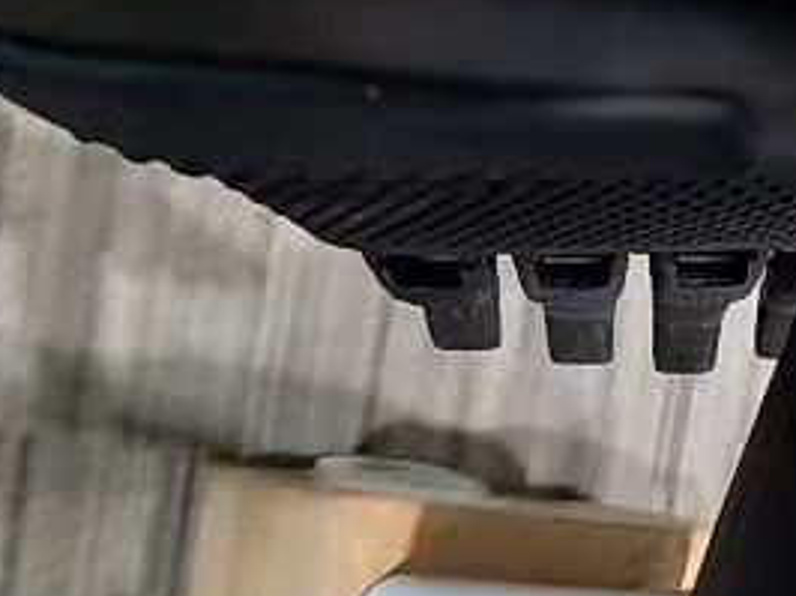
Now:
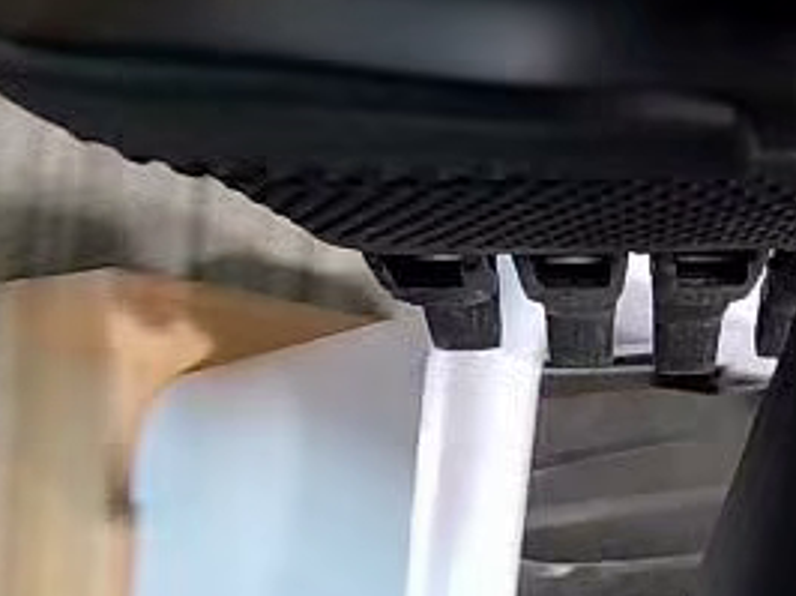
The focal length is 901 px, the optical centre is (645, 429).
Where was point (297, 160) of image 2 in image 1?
on the gripper
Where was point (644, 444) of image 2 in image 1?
out of view
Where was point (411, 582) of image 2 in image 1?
out of view
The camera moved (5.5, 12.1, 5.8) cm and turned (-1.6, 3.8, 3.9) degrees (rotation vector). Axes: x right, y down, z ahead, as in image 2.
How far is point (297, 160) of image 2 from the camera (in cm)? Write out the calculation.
Same point in image 1: it moves with the camera, so can't triangulate
Estimated depth ~ 7.1 cm
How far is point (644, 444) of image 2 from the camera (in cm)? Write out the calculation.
Same point in image 1: out of view, so can't triangulate
Estimated depth ~ 47.6 cm
